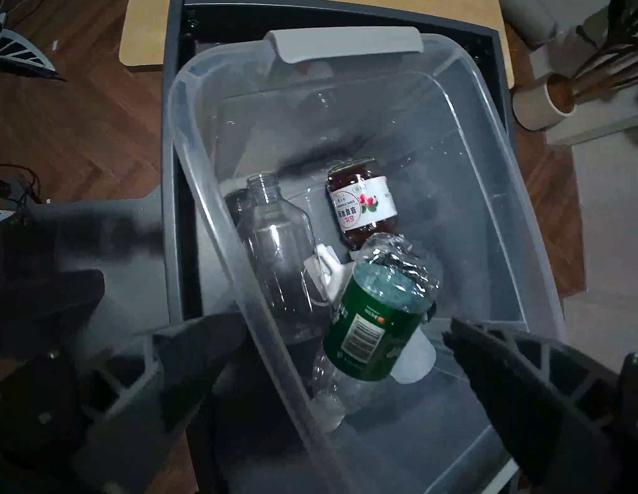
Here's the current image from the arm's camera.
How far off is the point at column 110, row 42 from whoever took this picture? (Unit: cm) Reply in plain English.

The point at column 110, row 42 has a depth from the camera of 96.5cm.

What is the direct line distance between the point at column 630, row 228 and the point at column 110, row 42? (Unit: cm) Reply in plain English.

The segment joining the point at column 630, row 228 and the point at column 110, row 42 has a length of 228.1cm.

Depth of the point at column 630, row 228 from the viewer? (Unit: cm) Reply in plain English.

Relative to the camera, the point at column 630, row 228 sits at a depth of 108.5cm.

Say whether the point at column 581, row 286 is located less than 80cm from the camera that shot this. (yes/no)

No.

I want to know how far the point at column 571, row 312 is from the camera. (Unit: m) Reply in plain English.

Along the camera's viewing axis, the point at column 571, row 312 is 1.336m out.

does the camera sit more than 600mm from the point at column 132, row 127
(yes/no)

Yes.

